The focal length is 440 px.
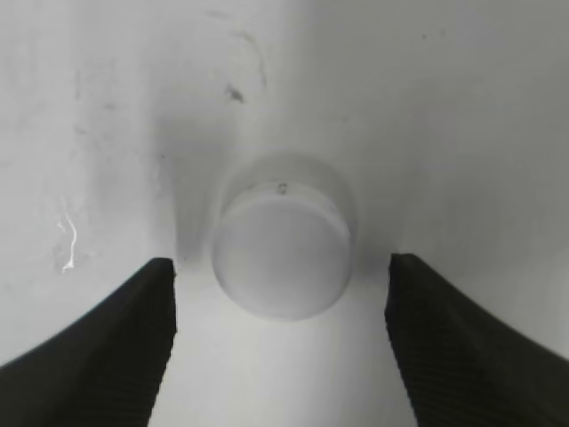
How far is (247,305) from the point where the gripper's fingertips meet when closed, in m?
0.013

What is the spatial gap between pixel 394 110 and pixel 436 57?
0.015 m

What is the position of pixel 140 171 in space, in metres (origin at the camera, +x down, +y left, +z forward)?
(-0.007, 0.040, 0.119)

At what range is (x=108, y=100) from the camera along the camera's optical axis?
0.113 m

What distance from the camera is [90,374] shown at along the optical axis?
7.1 cm

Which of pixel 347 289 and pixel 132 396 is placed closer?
pixel 132 396

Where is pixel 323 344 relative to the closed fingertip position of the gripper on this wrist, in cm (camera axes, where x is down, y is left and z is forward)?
(1.9, -1.2, 1.2)

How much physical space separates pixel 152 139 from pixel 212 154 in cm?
1.6

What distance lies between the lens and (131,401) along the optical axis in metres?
0.090

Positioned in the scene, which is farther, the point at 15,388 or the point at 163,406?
the point at 163,406

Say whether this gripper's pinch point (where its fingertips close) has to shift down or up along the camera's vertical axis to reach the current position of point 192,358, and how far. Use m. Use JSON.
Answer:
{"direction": "down", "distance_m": 0.026}

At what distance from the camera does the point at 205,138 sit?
11.4 cm

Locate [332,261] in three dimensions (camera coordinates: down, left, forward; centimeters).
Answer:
(1.8, -1.3, 12.1)

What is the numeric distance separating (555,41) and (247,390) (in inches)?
5.08

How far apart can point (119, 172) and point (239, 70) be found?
0.044m

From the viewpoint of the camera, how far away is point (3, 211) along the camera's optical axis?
128 mm

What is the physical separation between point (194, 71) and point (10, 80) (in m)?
0.049

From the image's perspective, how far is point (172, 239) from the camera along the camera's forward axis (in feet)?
0.411

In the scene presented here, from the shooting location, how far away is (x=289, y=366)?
0.450 ft

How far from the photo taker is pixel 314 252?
12.1cm

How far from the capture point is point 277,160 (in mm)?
114

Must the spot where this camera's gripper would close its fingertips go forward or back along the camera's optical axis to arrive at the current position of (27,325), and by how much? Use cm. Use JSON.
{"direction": "forward", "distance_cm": 2.1}

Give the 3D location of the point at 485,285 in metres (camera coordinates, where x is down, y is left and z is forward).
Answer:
(0.024, -0.054, 0.120)

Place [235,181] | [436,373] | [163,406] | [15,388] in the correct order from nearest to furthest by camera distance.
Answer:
[15,388], [436,373], [235,181], [163,406]

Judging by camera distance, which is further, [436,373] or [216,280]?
[216,280]

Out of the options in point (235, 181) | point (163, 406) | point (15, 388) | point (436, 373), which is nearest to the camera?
point (15, 388)

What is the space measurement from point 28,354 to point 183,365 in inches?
2.85
